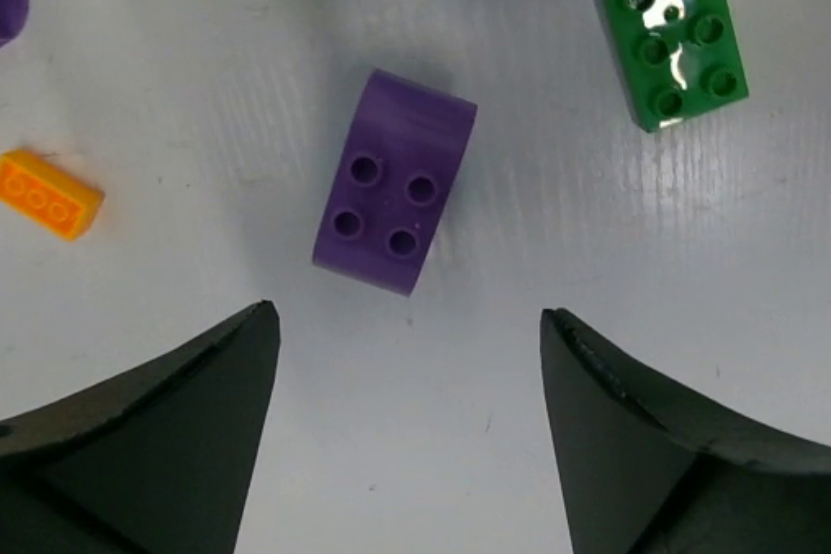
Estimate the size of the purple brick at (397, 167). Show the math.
True size ~ 5.8 cm
Opposite edges: (359, 278), (425, 88)
Size in pixels = sqrt((425 - 359)**2 + (278 - 88)**2) = 201 px
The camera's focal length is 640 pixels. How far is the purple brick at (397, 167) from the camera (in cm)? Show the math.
Distance from the camera = focal length * true size / size in pixels = 640 * 5.8 / 201 = 18.5 cm
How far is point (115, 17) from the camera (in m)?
0.200
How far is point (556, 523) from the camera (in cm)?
26.4
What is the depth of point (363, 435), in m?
0.252
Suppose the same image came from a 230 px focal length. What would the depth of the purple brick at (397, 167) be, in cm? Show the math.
Distance from the camera = focal length * true size / size in pixels = 230 * 5.8 / 201 = 6.6 cm
